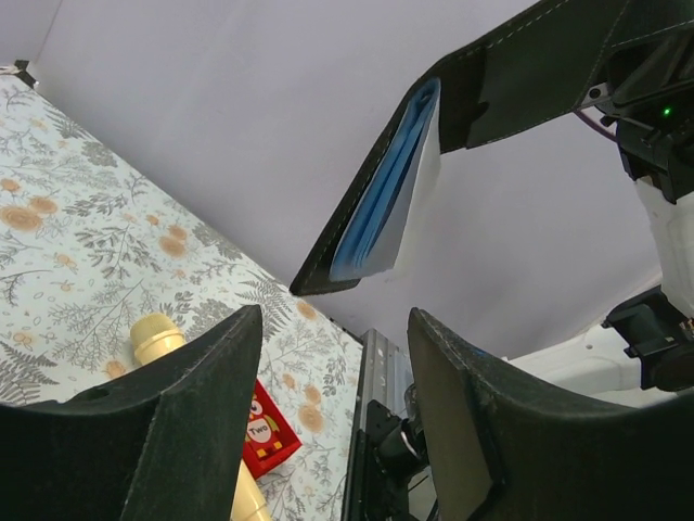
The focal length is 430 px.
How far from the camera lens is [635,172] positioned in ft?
1.221

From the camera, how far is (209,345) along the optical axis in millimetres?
104

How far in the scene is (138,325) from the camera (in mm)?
413

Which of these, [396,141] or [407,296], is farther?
[407,296]

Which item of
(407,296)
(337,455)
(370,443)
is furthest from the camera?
(407,296)

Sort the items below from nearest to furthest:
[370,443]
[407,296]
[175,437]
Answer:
[175,437] < [370,443] < [407,296]

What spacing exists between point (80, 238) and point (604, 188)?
0.743 metres

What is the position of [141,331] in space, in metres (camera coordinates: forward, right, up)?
(0.408, -0.191, -0.065)

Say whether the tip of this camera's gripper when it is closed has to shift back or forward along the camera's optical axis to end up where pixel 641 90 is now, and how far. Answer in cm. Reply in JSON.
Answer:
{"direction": "forward", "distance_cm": 7.7}

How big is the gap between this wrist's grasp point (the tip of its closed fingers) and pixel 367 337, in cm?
66.5

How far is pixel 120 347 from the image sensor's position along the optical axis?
0.427 m

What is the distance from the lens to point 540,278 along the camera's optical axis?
2.416 feet

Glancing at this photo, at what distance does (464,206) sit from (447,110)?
56.2 cm

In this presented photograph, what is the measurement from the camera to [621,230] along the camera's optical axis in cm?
68.0

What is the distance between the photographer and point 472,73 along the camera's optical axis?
0.517 ft

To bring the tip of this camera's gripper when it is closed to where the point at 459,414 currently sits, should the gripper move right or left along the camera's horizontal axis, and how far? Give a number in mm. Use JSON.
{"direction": "right", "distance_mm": 27}

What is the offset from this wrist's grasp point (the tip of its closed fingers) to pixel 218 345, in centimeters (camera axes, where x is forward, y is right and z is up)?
(-4.6, -2.8, -0.2)

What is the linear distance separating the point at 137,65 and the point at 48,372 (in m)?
0.523

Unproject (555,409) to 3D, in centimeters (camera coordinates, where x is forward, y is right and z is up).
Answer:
(6.2, 3.2, -2.1)

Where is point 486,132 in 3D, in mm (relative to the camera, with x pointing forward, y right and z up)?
(183, 64, 57)

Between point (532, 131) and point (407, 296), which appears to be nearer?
point (532, 131)

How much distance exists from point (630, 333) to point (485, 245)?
29.0cm

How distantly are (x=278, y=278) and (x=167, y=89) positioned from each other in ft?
1.198

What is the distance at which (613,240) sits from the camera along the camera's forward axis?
68.9 cm

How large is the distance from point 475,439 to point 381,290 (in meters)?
0.709

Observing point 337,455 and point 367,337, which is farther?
point 367,337

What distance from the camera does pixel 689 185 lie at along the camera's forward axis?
339 millimetres
